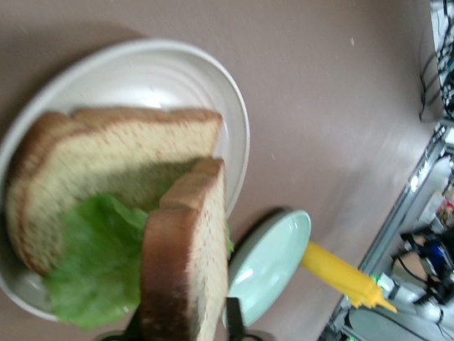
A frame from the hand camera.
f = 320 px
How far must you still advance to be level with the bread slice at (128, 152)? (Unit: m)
0.038 m.
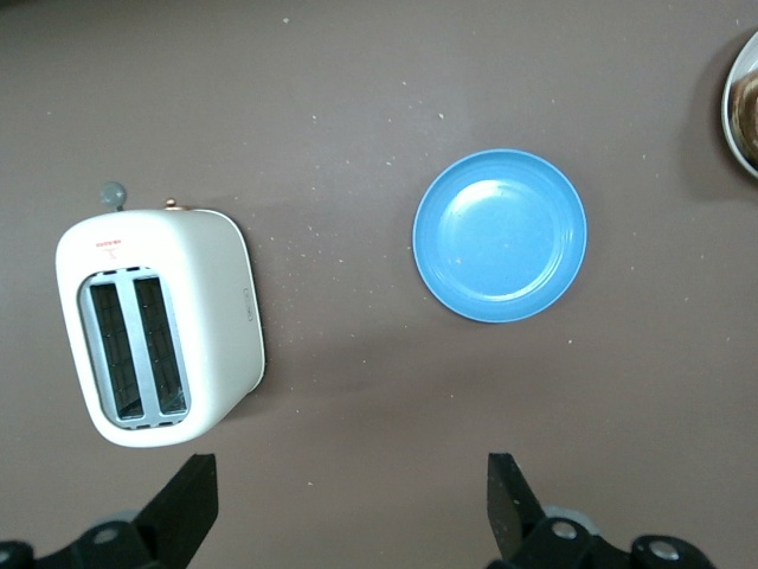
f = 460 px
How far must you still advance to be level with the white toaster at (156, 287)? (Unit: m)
0.265 m.
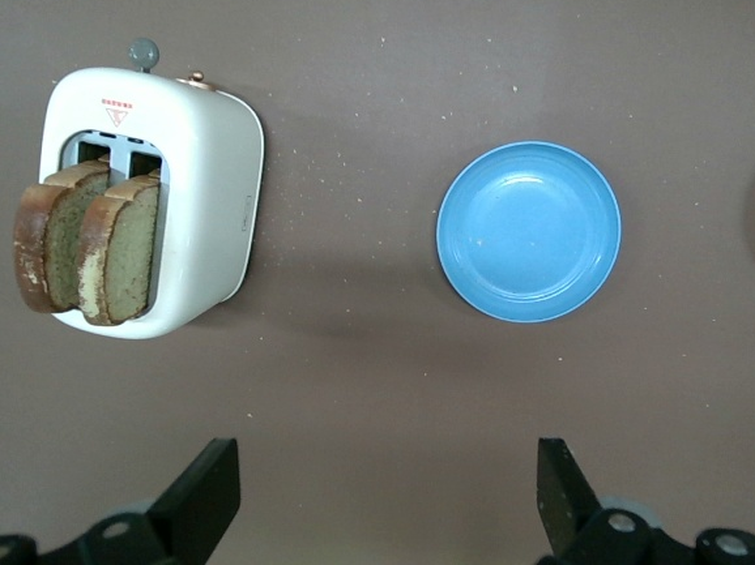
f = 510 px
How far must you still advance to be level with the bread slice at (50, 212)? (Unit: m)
0.184 m.
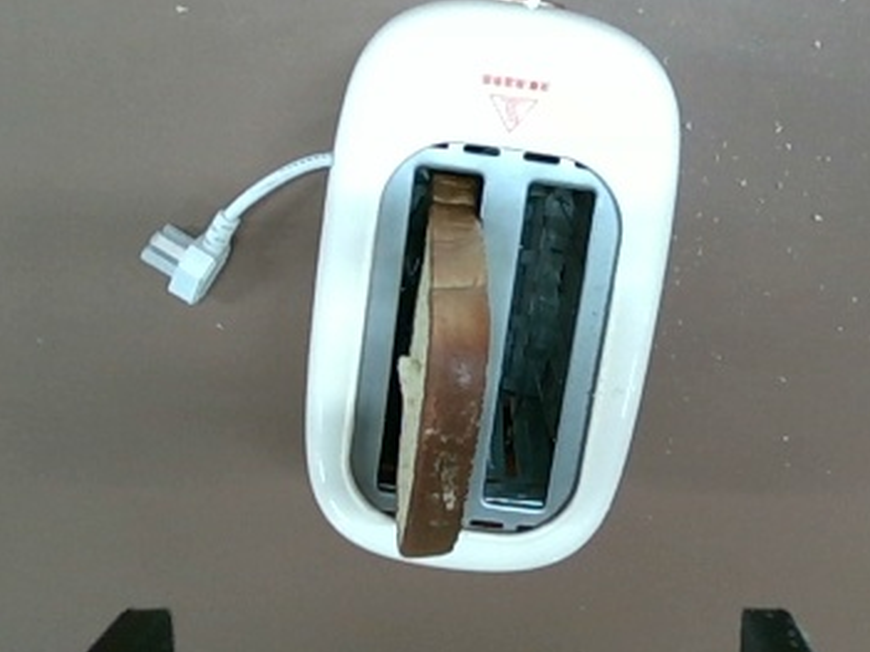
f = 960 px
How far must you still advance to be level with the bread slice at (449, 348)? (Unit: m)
0.125 m.
